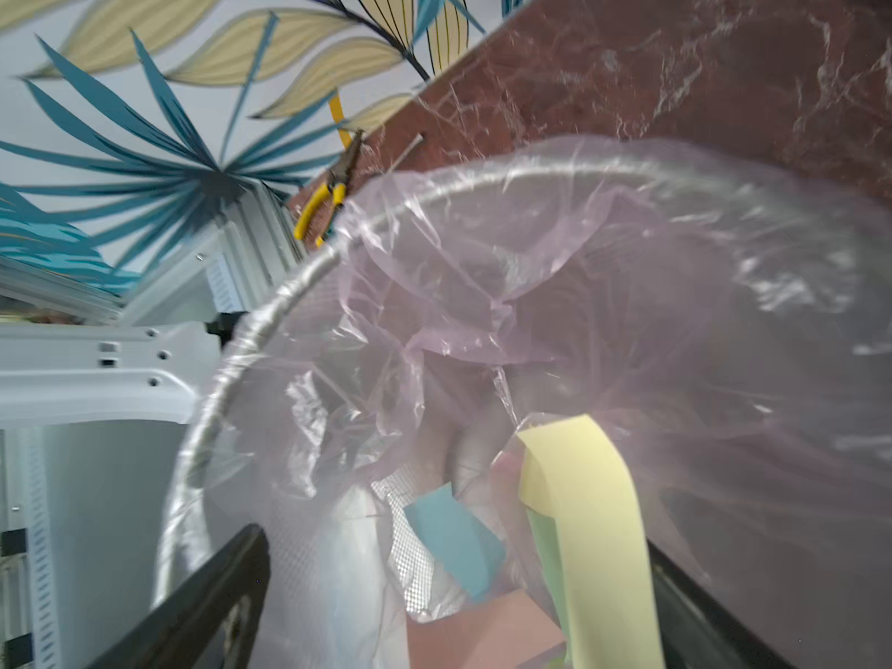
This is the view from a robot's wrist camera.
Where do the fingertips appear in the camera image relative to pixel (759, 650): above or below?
The fingertips appear above pixel (759, 650) in the camera image.
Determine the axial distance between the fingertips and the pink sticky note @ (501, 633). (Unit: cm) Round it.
Something like 4 cm.
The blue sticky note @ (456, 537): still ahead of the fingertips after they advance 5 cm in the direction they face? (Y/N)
Y
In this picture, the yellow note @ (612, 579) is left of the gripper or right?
Pretty sure it's right.
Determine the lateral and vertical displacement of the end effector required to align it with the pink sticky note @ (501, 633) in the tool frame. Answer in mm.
Shift 31 mm to the right and 112 mm down.
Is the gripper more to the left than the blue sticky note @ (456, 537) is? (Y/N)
Y
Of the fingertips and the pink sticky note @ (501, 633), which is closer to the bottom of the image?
The pink sticky note @ (501, 633) is nearer the bottom of the image than the fingertips.
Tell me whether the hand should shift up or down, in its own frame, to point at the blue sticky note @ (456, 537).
Go down.
